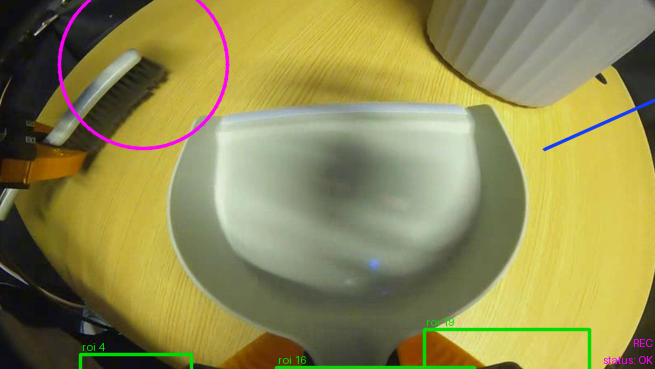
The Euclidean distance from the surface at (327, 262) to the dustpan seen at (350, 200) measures 4.6 centimetres.
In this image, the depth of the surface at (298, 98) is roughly 20.9 centimetres.
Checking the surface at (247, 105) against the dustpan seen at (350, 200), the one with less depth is the dustpan seen at (350, 200).
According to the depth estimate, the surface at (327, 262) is 15.3 centimetres from the camera.
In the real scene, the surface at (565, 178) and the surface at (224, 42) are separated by 38.9 centimetres, point to point.
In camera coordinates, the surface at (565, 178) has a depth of 17.1 centimetres.
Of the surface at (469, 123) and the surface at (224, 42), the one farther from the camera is the surface at (224, 42).
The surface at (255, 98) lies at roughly 21.2 centimetres from the camera.
